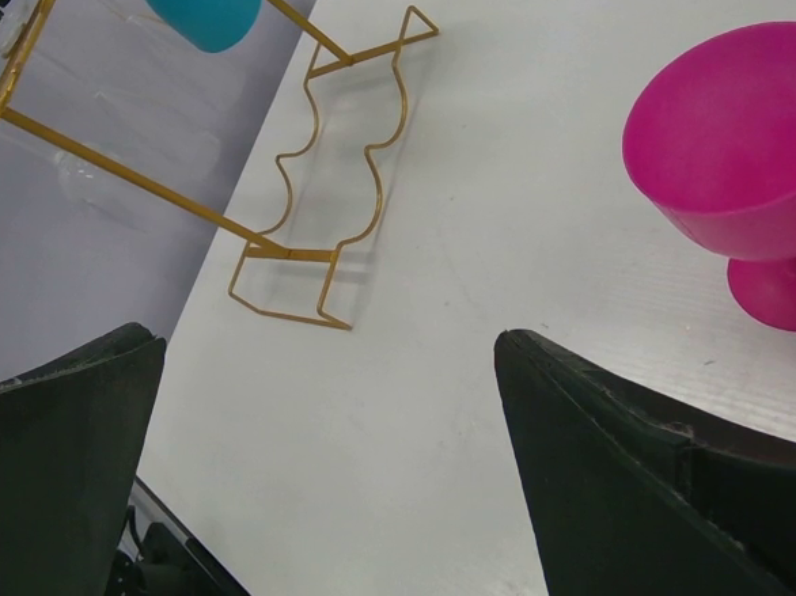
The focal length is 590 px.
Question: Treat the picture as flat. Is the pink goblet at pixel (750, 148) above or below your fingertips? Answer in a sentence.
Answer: The pink goblet at pixel (750, 148) appears above the fingertips in the picture.

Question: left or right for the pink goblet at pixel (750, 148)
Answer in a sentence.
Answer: The pink goblet at pixel (750, 148) lies to the gripper's right.

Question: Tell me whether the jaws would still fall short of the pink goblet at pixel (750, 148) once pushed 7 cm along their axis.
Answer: Yes

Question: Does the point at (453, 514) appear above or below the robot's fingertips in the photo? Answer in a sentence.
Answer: The point at (453, 514) appears below the robot's fingertips in the photo.

